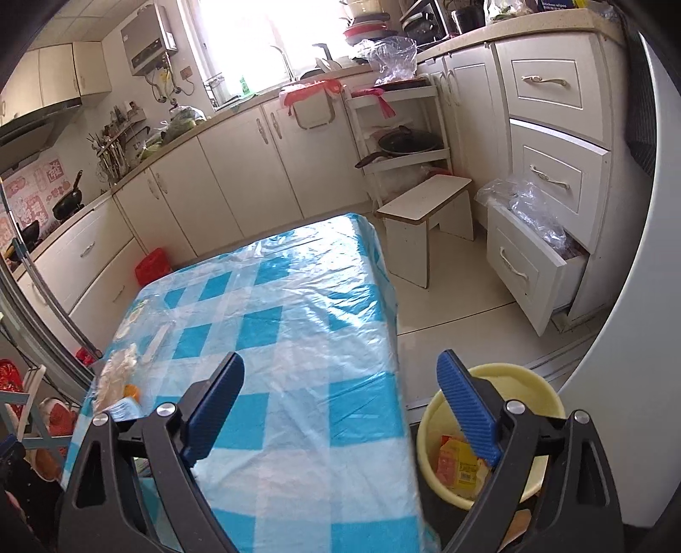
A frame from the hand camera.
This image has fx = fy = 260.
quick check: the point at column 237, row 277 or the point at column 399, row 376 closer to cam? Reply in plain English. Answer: Should be the point at column 399, row 376.
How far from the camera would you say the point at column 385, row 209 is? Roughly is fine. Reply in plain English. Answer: Its depth is about 31 inches.
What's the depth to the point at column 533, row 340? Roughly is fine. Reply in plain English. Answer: About 22 inches from the camera.
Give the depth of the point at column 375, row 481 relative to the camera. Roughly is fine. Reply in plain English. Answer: It's about 5 inches away.
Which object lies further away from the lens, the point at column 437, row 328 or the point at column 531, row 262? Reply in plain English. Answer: It's the point at column 437, row 328.
